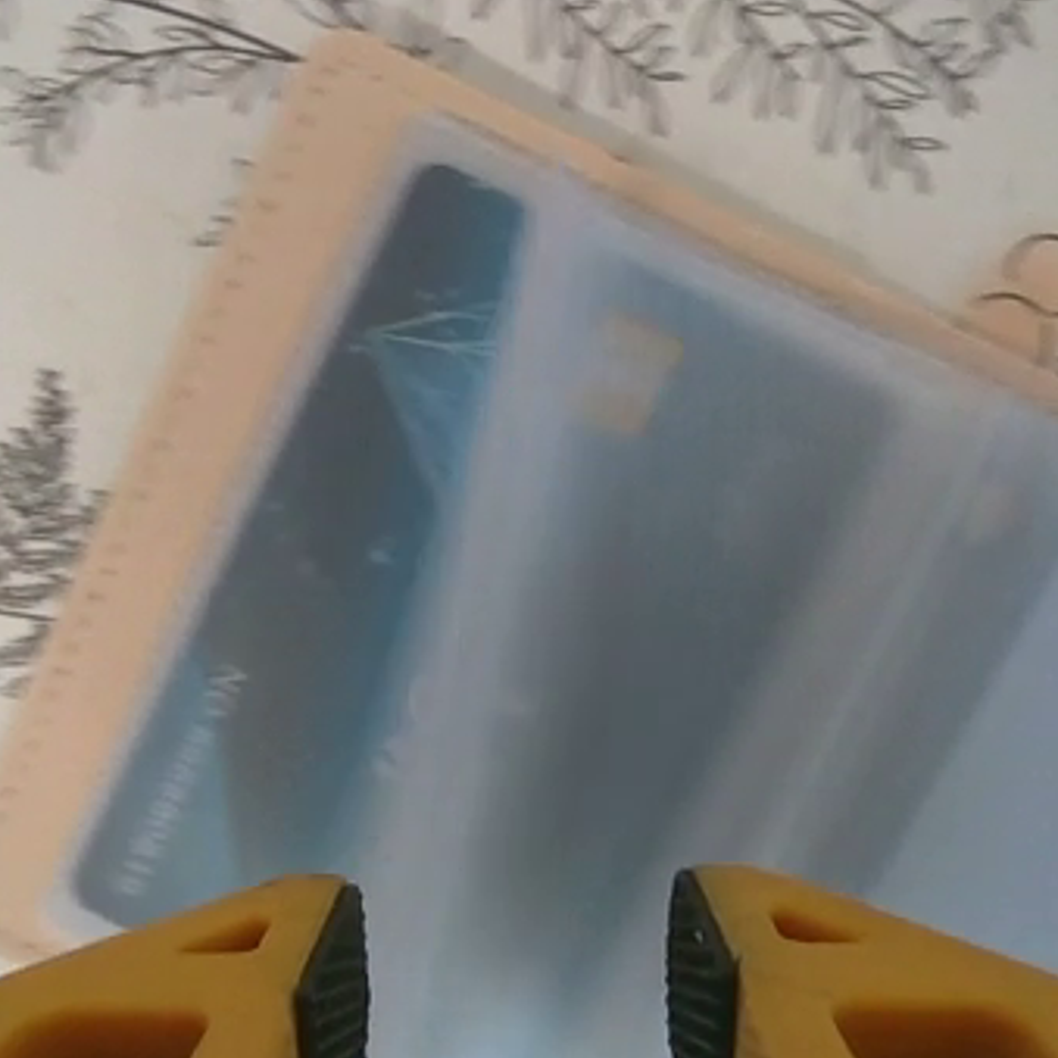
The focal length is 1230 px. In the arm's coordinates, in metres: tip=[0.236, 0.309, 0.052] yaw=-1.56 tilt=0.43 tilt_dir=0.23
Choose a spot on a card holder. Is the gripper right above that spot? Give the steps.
Card holder: pixel (822, 675)
Going straight down, the gripper lands at: (554, 789)
Error right in the image ~ 0.028 m
Error up in the image ~ 0.012 m
Image right, in the arm's axes = (cos(yaw), sin(yaw)) = (cos(-1.56), sin(-1.56)) = (0.011, -1.000)
Image up, in the arm's axes = (-sin(yaw), cos(yaw)) = (1.000, 0.011)
Move = error right * image right + error up * image up = 0.028 * (0.011, -1.000) + 0.012 * (1.000, 0.011) = (0.012, -0.028) m
Target = tip + move = (0.236, 0.309) + (0.012, -0.028) = (0.248, 0.281) m
Distance to move = sqrt(0.012**2 + (-0.028)**2) = 0.030 m
Lined up (within 0.02 m)? 0.030 >= 0.02, so no
